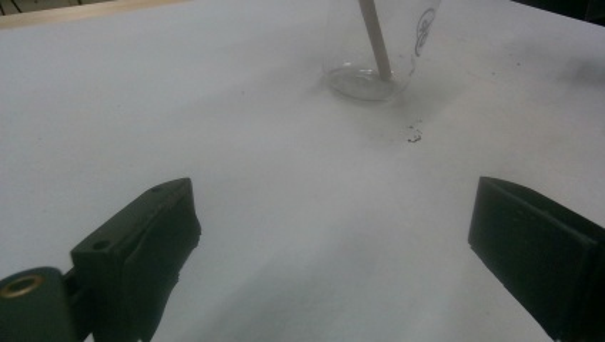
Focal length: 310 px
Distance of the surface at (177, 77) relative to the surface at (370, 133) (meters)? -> Roughly 0.155 m.
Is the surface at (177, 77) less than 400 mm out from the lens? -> Yes.
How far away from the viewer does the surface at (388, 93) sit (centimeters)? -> Somewhere near 24.5 cm.
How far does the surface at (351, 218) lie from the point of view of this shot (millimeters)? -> Roughly 165 mm.
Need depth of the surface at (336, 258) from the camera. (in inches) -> Roughly 5.8 in from the viewpoint.
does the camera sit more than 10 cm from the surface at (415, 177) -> Yes.
